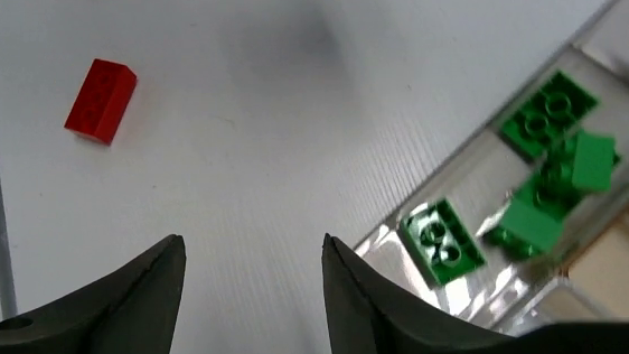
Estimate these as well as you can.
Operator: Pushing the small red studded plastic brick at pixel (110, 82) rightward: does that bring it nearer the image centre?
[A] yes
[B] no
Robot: [A] yes
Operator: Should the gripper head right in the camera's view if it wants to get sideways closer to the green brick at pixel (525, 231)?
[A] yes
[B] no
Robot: [A] yes
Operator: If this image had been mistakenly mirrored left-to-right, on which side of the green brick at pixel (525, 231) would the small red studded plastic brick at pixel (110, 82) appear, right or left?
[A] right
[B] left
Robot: [A] right
